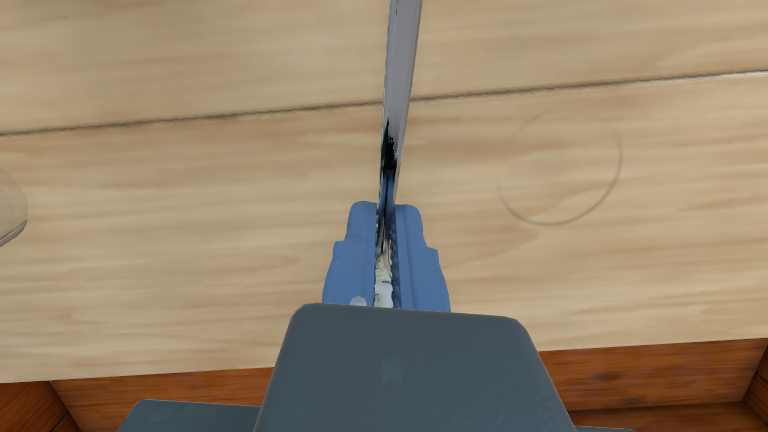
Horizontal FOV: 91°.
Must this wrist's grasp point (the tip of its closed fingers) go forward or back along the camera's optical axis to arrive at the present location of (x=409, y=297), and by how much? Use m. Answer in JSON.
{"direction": "back", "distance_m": 0.063}

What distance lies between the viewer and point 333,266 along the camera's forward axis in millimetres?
115

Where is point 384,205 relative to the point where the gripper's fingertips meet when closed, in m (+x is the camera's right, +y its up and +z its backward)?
(0.000, 0.006, 0.014)

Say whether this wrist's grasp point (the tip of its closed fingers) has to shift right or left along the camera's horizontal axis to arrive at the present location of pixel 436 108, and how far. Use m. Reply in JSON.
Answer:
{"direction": "right", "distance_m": 0.028}

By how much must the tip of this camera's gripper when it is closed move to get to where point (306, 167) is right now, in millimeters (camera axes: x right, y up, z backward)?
(-44, 29, -45)

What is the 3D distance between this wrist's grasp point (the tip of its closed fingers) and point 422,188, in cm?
5.8

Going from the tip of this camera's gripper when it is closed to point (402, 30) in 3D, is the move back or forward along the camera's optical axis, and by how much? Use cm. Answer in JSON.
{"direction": "back", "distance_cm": 3.5}

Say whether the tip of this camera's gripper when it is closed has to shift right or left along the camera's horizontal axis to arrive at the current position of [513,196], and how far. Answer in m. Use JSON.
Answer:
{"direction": "right", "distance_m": 0.076}

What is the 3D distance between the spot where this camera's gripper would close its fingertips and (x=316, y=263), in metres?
0.089

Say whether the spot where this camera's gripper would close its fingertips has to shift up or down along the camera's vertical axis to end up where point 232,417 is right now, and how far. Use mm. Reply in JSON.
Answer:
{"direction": "down", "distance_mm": 29}

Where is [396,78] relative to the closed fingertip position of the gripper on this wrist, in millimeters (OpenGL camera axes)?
(5, 52, 30)

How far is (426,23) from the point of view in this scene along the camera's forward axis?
18.3 centimetres

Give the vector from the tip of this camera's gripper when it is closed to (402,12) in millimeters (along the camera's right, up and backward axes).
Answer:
(6, 73, 37)

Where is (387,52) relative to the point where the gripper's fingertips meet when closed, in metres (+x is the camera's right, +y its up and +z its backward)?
(0.001, 0.061, 0.032)

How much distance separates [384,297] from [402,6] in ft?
0.400

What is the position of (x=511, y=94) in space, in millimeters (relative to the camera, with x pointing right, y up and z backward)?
(67, 63, -198)

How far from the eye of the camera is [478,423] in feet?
0.117

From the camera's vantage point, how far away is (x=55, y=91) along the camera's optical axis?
19.7 centimetres
